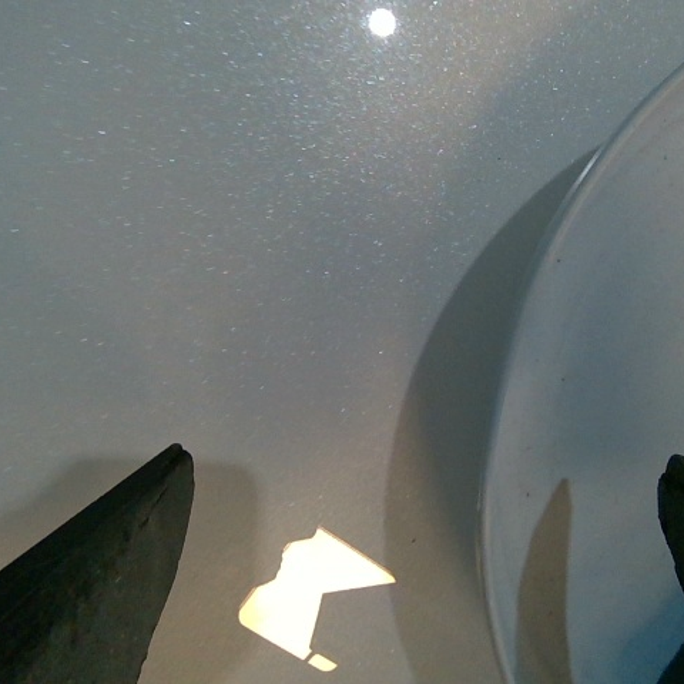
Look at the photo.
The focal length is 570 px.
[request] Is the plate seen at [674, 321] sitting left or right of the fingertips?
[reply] right
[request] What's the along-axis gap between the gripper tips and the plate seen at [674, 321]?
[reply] 0.034 metres
